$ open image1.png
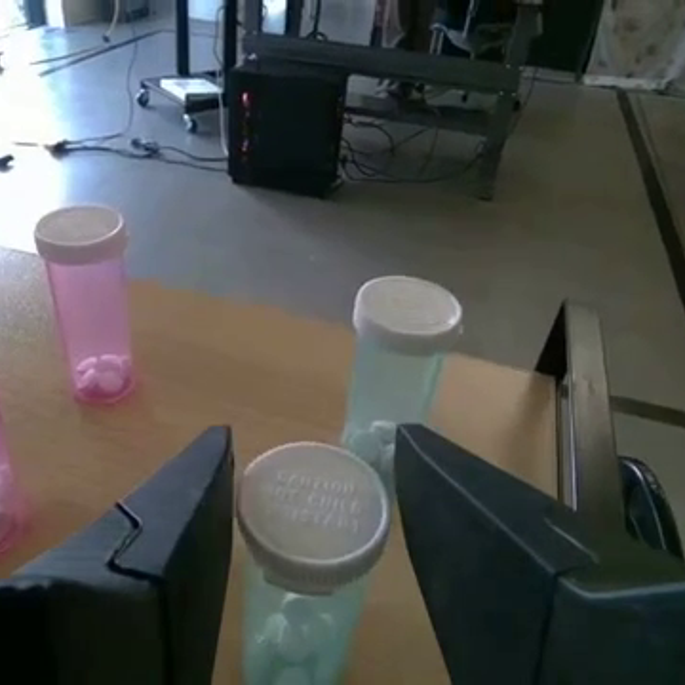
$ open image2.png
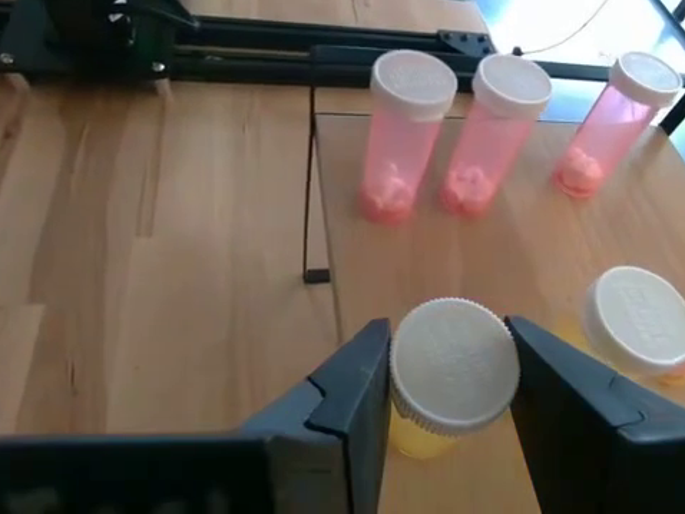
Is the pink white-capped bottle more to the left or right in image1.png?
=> left
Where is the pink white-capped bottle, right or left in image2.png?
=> right
